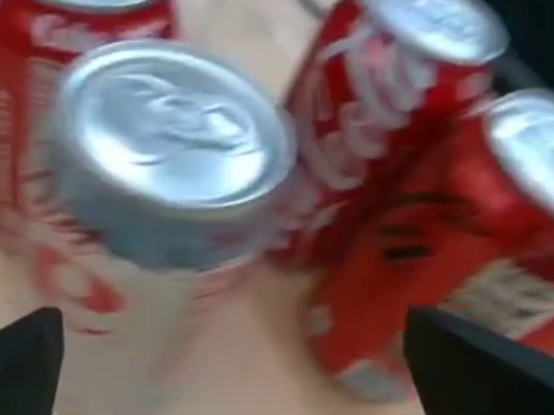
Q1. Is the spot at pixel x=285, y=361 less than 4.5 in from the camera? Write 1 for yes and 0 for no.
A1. 0

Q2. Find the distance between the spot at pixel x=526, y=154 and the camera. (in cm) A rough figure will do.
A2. Approx. 17 cm.

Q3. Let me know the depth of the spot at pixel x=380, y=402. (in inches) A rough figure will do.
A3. Approx. 10 in.

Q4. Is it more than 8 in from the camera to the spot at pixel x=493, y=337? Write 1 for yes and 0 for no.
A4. 0

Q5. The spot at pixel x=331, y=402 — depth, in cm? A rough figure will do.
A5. Approx. 23 cm.

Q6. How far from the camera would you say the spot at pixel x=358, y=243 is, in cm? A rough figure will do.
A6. Approx. 21 cm.

